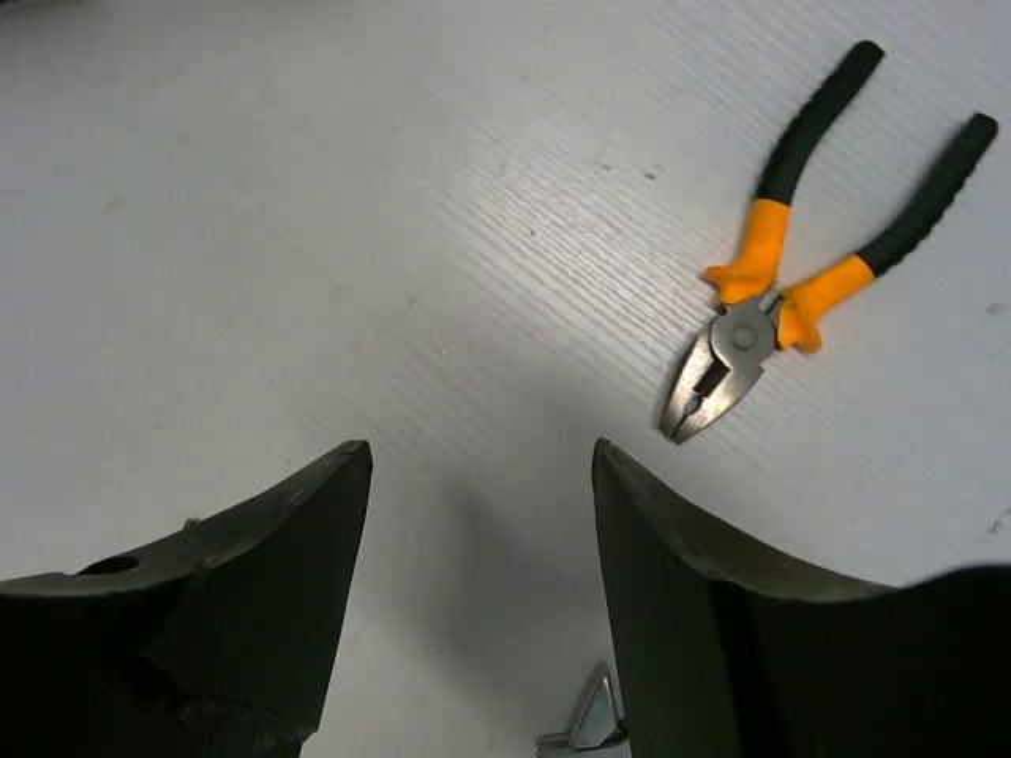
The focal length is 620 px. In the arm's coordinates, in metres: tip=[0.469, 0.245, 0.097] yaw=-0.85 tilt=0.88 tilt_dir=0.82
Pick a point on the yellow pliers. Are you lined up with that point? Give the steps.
Yellow pliers: at (760, 319)
Going straight down, the gripper lands at: (515, 431)
Offset right in the picture ~ 0.083 m
Offset up in the picture ~ 0.039 m
Picture right, in the arm's axes = (cos(yaw), sin(yaw)) = (cos(-0.85), sin(-0.85)) = (0.660, -0.751)
Picture up, in the arm's axes = (-sin(yaw), cos(yaw)) = (0.751, 0.660)
Move = offset right * picture right + offset up * picture up = 0.083 * (0.660, -0.751) + 0.039 * (0.751, 0.660) = (0.084, -0.037) m
Target = tip + move = (0.469, 0.245) + (0.084, -0.037) = (0.553, 0.208) m
Distance to move = sqrt(0.084**2 + (-0.037)**2) = 0.092 m
Lined up (within 0.02 m)? 0.092 >= 0.02, so no
